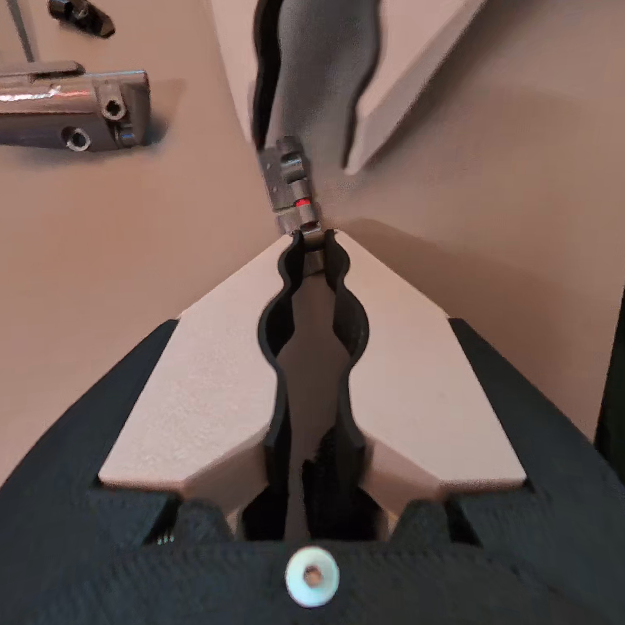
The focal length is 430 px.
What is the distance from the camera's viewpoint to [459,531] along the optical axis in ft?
0.20

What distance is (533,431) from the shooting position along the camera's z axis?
72 millimetres

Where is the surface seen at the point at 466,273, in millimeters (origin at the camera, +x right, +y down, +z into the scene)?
(57, -16, 156)

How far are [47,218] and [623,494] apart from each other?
0.18 meters

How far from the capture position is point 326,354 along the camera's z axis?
15.4 cm

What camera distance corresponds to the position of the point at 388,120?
118 millimetres

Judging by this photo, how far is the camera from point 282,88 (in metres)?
0.16

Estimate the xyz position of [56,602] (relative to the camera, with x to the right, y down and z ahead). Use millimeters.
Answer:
(-28, 32, 50)

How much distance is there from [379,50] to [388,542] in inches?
4.16

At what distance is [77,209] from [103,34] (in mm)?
67

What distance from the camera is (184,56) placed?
0.16 m

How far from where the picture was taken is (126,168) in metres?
0.15

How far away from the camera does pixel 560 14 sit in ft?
0.52

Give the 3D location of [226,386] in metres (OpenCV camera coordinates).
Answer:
(-0.016, 0.013, 0.080)

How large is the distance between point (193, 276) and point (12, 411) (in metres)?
0.08

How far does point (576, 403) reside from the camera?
0.15m
